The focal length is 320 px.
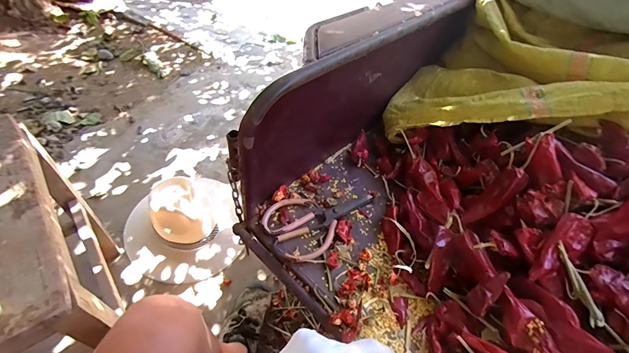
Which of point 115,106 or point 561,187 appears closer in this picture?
point 561,187

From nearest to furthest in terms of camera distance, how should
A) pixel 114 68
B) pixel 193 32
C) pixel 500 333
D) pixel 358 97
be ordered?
1. pixel 500 333
2. pixel 358 97
3. pixel 114 68
4. pixel 193 32

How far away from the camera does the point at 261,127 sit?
0.379 metres

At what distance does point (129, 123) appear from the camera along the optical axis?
1199 millimetres

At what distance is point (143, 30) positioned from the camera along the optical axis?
157.1 cm

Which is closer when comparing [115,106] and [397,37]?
[397,37]

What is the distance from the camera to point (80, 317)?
1.255 ft

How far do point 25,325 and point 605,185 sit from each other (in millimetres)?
681

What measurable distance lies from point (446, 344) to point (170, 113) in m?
1.213

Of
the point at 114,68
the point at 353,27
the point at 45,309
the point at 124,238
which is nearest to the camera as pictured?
the point at 45,309

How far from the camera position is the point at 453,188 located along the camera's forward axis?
0.493 meters

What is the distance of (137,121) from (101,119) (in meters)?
0.132

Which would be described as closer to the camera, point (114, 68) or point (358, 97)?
point (358, 97)

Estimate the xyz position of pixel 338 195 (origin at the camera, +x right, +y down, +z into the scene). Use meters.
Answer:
(0.041, 0.033, 0.552)

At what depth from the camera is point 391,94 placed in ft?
2.158

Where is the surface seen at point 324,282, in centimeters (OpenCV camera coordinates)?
(1.4, 14.6, 44.6)

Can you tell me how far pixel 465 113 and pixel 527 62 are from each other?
0.435 feet

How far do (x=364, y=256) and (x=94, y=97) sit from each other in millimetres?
1318

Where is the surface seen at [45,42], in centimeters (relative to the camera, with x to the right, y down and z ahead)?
(-125.8, -62.6, 150.9)

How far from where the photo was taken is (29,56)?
53.18 inches

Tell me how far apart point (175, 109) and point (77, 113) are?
1.121 ft

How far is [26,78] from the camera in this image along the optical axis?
1.265 meters

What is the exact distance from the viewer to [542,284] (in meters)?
0.376
